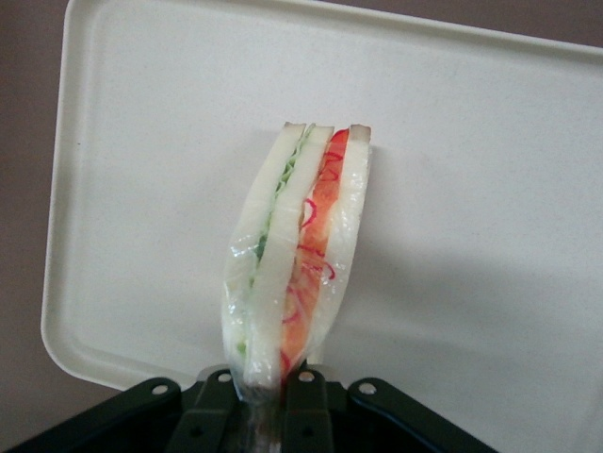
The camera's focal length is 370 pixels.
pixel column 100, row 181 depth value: 24.5 cm.
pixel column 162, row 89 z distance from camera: 22.9 cm.
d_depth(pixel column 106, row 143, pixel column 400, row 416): 14.3 cm.
